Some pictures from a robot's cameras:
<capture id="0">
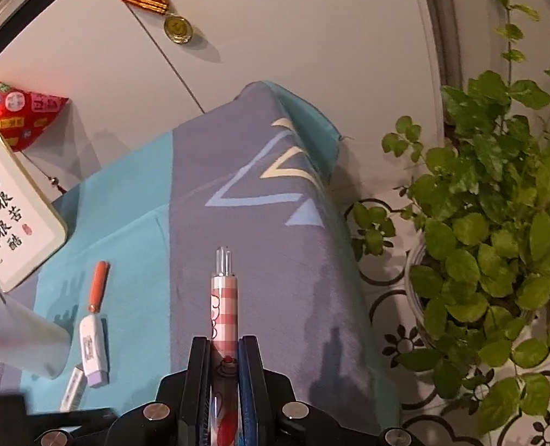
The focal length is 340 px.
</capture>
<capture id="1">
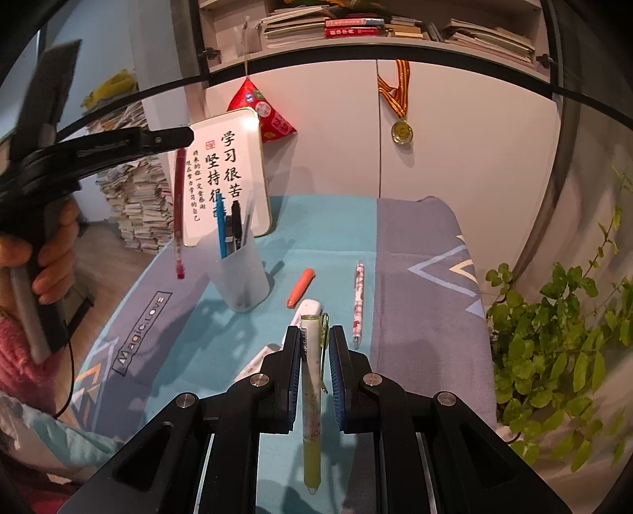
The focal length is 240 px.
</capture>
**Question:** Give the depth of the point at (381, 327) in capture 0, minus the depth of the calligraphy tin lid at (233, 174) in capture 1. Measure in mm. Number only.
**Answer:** 313

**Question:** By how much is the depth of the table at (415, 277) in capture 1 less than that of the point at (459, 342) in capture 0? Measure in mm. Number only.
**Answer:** 73

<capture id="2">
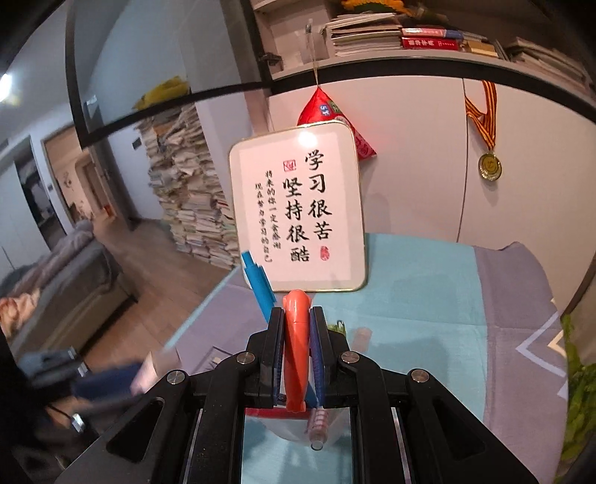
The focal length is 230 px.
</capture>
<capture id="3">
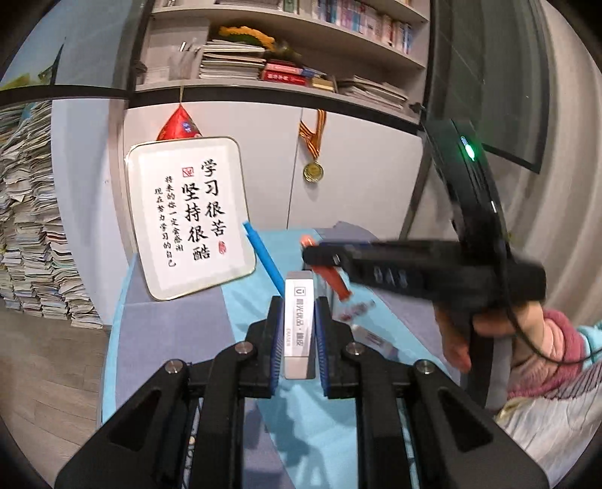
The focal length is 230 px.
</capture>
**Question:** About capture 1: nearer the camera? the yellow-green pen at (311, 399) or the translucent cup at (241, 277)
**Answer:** yellow-green pen

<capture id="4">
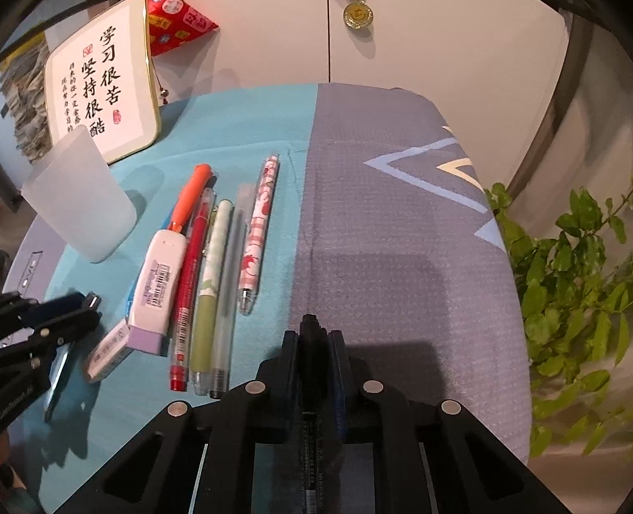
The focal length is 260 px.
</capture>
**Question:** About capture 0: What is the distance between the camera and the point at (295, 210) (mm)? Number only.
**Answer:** 308

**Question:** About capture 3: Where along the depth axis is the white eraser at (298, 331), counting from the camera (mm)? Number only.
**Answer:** 112

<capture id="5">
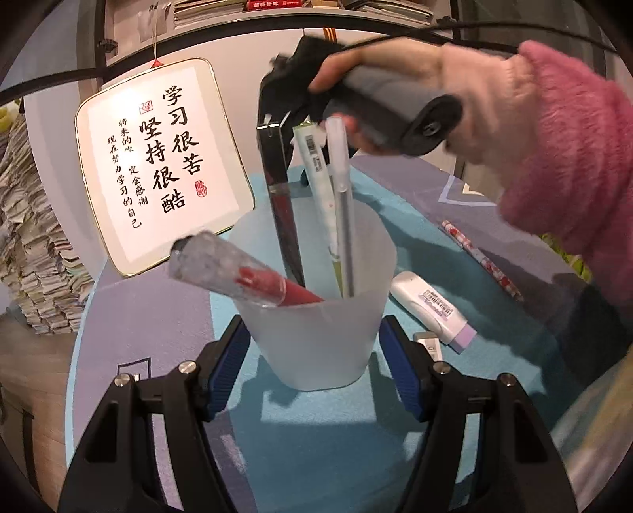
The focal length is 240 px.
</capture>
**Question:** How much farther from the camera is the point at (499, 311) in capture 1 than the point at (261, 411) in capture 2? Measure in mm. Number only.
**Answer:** 335

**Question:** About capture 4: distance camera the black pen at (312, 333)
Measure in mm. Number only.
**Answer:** 116

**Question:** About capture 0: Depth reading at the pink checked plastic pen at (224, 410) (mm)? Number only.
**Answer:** 101

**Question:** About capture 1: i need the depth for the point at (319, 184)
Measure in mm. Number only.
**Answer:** 708

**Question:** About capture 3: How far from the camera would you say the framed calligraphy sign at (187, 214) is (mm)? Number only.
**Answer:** 317

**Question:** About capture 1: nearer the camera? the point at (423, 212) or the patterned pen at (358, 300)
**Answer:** patterned pen at (358, 300)

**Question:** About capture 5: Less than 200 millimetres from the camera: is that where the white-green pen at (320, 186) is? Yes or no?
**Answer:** yes

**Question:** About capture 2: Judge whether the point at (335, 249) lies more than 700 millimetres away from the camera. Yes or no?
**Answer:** no

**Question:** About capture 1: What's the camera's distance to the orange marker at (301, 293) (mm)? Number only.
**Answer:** 319

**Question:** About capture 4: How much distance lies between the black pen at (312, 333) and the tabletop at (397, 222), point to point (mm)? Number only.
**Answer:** 96

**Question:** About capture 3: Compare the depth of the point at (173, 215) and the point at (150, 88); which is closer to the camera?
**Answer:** point at (173, 215)

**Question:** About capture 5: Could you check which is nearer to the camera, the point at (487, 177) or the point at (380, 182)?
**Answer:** point at (380, 182)

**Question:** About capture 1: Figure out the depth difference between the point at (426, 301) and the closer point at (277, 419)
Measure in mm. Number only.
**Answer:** 226

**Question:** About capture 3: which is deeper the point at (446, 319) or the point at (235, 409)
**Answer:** point at (446, 319)

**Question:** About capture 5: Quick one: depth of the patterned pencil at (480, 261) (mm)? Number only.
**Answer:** 207

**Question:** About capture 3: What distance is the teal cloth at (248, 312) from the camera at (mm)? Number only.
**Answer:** 318

